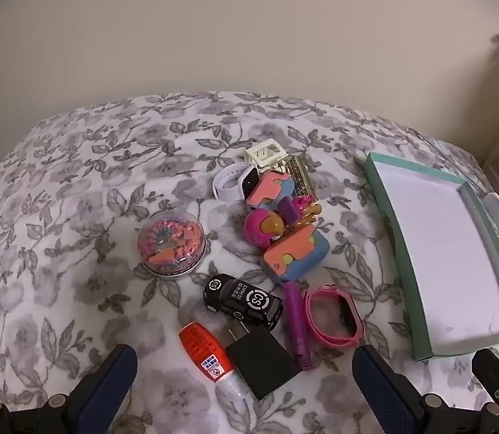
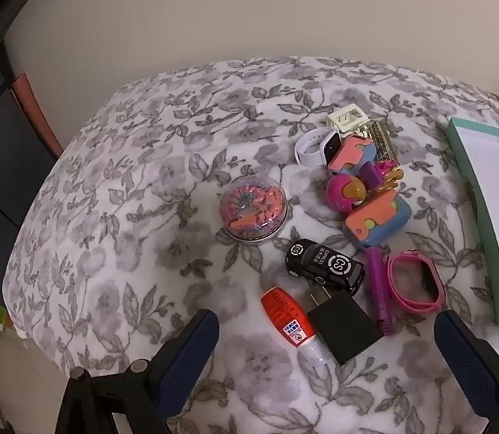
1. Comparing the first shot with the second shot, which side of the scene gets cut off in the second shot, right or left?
right
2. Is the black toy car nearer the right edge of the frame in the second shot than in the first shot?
yes
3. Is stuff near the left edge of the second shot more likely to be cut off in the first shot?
yes
